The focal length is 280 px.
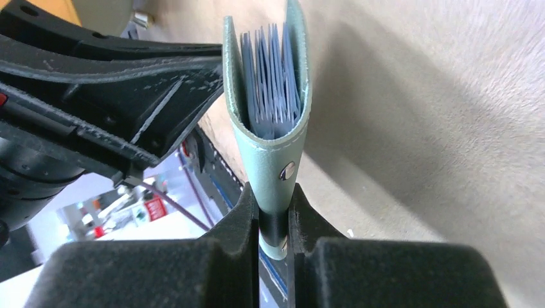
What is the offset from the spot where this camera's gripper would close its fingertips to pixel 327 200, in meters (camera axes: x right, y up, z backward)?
(0.035, -0.013, -0.040)

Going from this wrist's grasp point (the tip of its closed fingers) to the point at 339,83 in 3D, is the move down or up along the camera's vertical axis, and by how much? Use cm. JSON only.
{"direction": "up", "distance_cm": 5.4}

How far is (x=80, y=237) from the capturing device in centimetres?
108.0

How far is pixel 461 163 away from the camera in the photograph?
10.4 cm

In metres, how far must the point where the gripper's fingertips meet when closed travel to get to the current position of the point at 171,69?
0.09

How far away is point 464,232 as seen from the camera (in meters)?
0.11

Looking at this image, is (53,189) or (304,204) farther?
(53,189)

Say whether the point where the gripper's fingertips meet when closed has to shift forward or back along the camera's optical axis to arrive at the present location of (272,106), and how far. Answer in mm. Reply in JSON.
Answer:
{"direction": "back", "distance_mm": 61}

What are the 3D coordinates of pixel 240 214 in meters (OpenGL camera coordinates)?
(-0.013, -0.019, -0.097)

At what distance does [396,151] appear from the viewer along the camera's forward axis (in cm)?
12.7

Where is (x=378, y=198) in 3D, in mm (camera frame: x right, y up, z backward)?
(53, -21, -148)

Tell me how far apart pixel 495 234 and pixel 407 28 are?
0.08 metres

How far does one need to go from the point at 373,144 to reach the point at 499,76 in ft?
0.20

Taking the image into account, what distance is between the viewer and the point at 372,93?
12.8 cm

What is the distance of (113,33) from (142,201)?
0.58 m

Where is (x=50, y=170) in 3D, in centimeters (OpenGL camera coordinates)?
(-13.7, -0.7, -16.6)

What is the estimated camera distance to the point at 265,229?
0.276 feet

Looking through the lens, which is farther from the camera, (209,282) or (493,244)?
(493,244)

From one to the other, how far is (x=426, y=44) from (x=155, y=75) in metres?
0.13

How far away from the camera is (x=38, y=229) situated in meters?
1.08

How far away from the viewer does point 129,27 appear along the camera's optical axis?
549mm

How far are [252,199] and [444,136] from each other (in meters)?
0.08

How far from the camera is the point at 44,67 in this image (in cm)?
12.6

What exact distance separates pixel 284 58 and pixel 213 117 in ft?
0.83

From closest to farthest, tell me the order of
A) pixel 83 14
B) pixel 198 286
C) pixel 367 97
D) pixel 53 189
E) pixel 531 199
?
pixel 198 286 → pixel 531 199 → pixel 367 97 → pixel 53 189 → pixel 83 14

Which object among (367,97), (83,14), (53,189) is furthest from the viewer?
(83,14)

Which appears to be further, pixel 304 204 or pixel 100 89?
pixel 100 89
